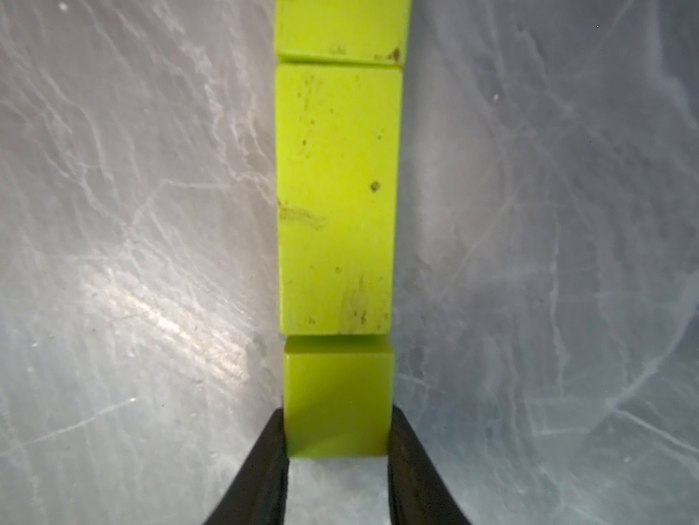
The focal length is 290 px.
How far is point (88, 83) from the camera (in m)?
0.078
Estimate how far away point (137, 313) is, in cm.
9.0
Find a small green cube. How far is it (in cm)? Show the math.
Position in the image: (339, 400)
Endpoints: (339, 336), (339, 457)
Size in pixels = 457 - 336 = 121 px
Actual size ≈ 3.3 cm
Distance = focal length * actual size / size in pixels = 290 * 3.3 / 121 = 7.9 cm
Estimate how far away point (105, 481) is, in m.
0.100
